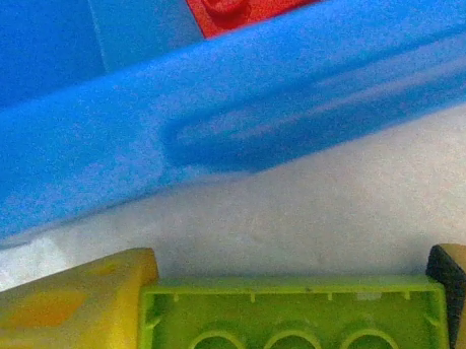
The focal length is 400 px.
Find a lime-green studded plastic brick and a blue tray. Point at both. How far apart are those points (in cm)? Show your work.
Lime-green studded plastic brick: at (311, 318), depth: about 7.9 cm
Blue tray: at (104, 105), depth: about 4.8 cm
Gap across the image: about 4.9 cm
Depth gap = 7.9 - 4.8 = 3.1 cm
Total distance = sqrt(gap across the image^2 + depth gap^2) = sqrt(4.9^2 + 3.1^2) = 5.8 cm
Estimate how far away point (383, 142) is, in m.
0.101
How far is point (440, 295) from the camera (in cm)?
7.9
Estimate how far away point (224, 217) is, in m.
0.100
